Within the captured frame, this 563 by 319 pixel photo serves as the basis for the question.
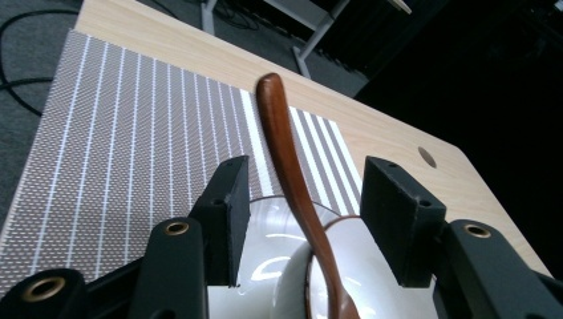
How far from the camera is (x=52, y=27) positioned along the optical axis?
1.077 meters

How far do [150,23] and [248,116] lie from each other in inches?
5.44

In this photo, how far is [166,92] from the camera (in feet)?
0.809

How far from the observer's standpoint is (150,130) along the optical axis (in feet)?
0.703

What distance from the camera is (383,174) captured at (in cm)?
8.9

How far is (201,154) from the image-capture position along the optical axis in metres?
0.229

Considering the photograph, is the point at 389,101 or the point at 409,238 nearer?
the point at 409,238

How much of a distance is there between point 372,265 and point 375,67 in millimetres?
2799

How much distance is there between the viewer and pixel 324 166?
1.046ft

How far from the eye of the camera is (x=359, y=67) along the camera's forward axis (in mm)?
2665

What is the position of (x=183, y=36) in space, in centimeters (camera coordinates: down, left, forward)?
(-13.3, 10.5, 31.2)

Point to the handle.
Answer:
[286,160]

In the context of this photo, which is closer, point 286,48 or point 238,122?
point 238,122

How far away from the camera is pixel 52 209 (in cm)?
14.9

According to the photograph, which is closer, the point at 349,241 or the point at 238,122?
the point at 349,241

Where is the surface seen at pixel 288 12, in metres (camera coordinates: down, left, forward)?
(-0.962, -0.057, 1.883)

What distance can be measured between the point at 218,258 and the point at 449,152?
2.286ft

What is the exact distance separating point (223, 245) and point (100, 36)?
25.1 centimetres
